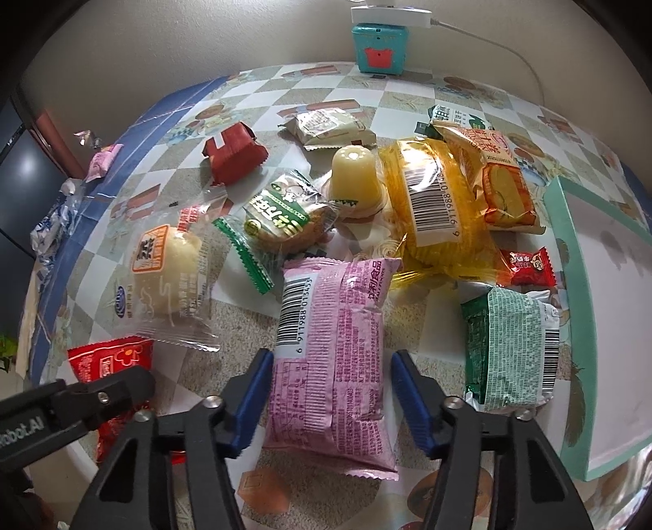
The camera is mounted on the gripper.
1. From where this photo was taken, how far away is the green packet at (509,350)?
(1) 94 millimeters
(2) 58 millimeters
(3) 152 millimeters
1
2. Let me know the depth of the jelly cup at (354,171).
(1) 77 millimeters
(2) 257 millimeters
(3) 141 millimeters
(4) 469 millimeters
3
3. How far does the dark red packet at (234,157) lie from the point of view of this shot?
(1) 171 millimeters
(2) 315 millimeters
1
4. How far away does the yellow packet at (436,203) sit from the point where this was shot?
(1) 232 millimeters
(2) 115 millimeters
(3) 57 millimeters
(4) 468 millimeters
2
